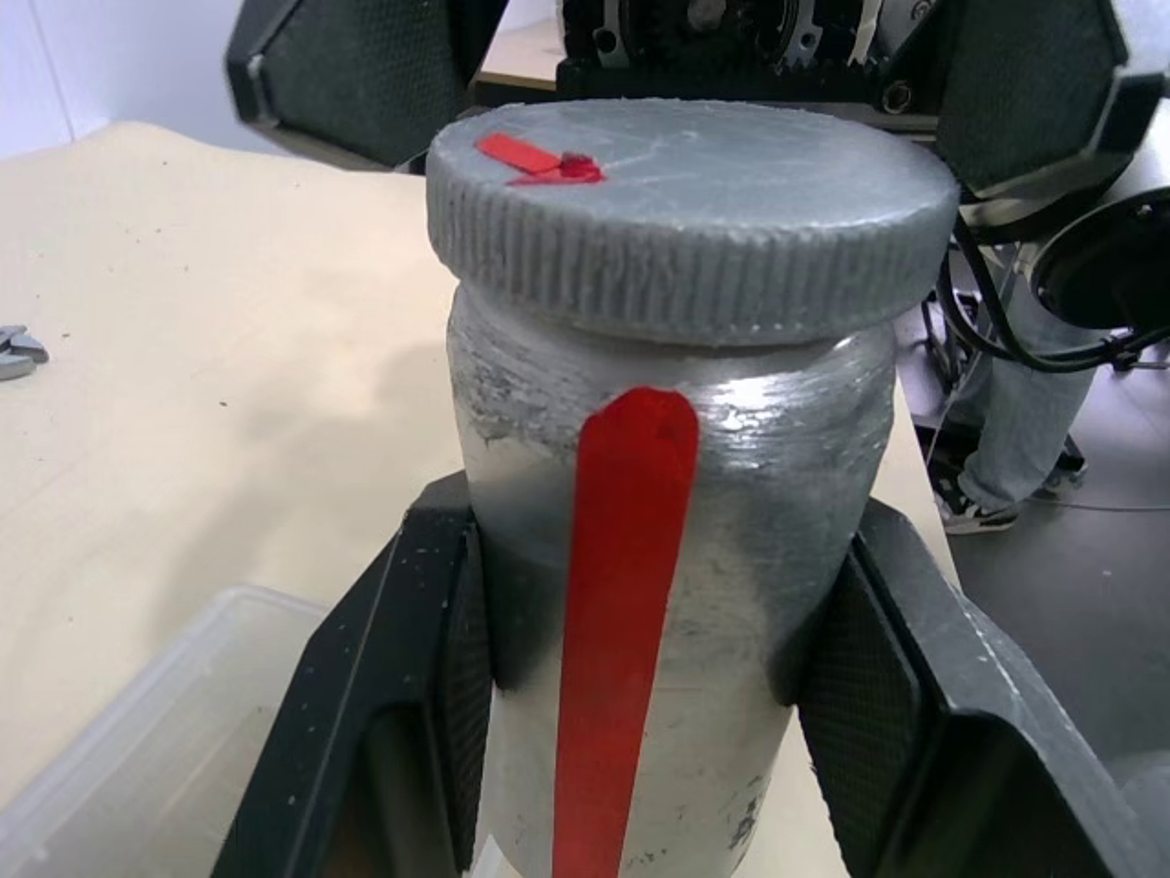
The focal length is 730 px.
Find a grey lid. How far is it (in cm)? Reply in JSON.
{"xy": [838, 251], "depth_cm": 5.4}
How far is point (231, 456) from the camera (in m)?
0.326
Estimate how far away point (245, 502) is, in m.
0.304
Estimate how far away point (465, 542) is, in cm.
7.3
